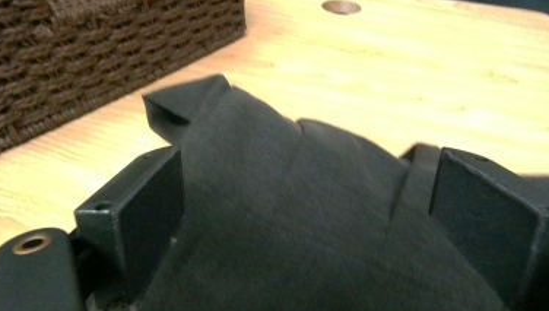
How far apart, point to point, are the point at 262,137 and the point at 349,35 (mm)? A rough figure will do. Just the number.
245
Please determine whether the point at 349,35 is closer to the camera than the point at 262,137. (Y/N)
N
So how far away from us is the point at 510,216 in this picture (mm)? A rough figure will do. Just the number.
68
